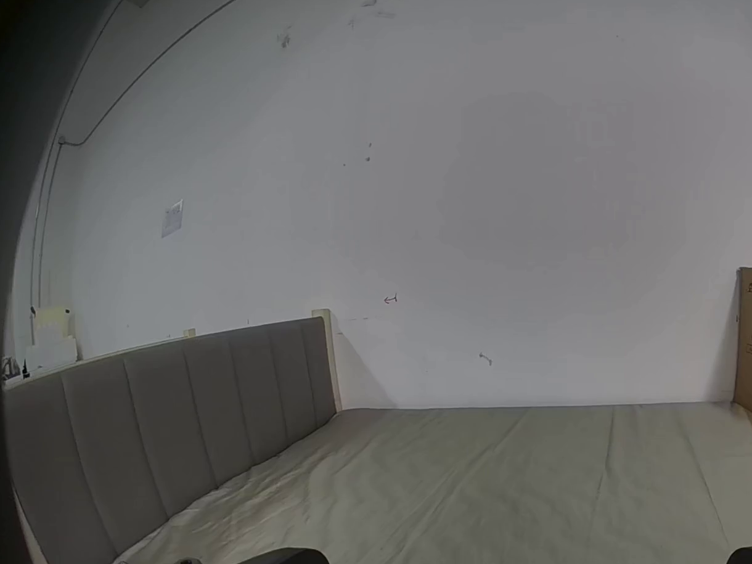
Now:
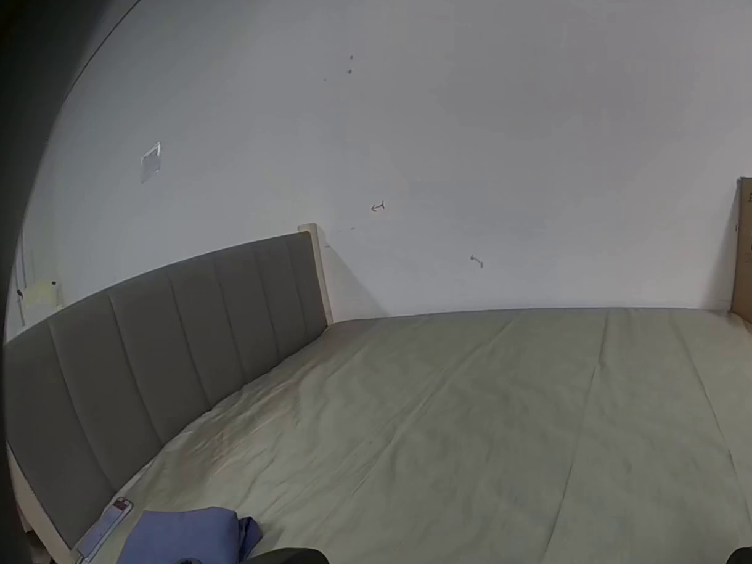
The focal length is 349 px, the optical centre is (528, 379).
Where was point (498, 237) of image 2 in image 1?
[506, 335]
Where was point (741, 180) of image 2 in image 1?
[740, 271]
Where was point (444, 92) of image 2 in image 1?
[457, 189]
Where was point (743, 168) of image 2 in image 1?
[742, 258]
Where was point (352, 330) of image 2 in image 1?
[361, 419]
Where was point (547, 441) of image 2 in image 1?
[556, 554]
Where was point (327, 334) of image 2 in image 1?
[336, 421]
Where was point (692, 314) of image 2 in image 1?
[696, 408]
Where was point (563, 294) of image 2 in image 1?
[569, 392]
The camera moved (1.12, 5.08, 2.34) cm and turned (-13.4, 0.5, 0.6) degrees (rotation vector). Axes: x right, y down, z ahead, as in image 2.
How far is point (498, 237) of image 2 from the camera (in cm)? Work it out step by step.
Same point in image 1: (506, 335)
Lens distortion: too large to triangulate
Depth by eye ~ 107.4 cm
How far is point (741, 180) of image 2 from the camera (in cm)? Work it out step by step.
Same point in image 1: (740, 271)
Lens distortion: too large to triangulate
Depth by eye ~ 94.0 cm
